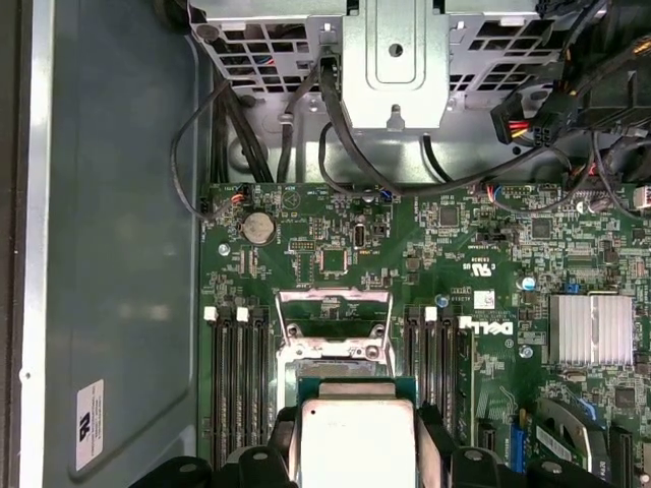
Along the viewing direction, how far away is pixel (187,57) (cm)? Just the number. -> 24.9
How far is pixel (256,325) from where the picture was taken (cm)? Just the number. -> 25.9
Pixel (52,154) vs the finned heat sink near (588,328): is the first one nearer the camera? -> yes
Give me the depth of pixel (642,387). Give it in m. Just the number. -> 0.250
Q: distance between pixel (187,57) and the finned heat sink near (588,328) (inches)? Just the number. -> 11.7
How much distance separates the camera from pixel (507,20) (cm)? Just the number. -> 18.6
